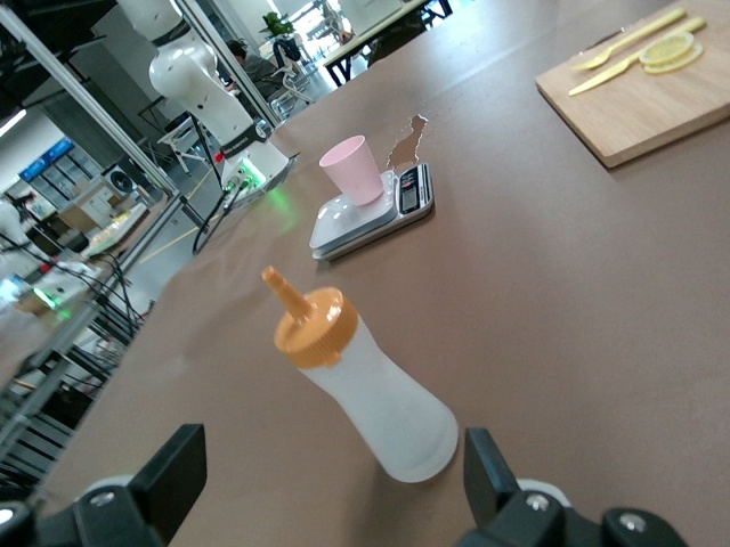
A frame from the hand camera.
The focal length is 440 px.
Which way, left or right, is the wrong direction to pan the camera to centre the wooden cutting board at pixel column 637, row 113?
left

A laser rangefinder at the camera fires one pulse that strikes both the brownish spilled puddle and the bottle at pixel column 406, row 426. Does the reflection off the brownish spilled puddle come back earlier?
no

